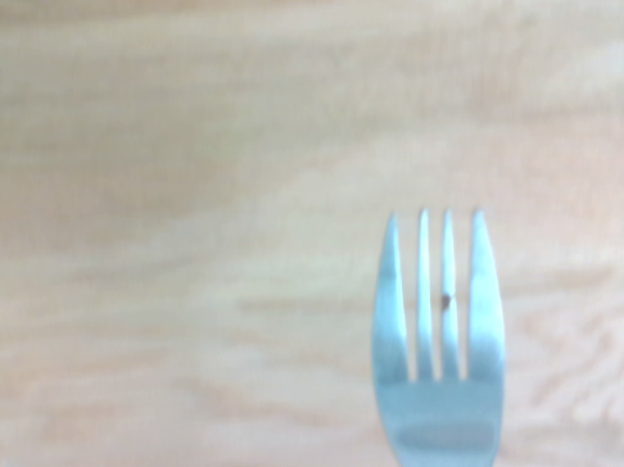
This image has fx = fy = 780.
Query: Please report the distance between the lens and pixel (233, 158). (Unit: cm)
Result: 25.4
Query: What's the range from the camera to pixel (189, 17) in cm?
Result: 26.0
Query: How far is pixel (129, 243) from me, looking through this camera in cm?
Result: 25.1
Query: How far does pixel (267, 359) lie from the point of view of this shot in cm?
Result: 24.7
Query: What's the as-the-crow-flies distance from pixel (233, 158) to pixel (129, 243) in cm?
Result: 4.4
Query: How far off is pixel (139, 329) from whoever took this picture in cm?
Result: 24.8
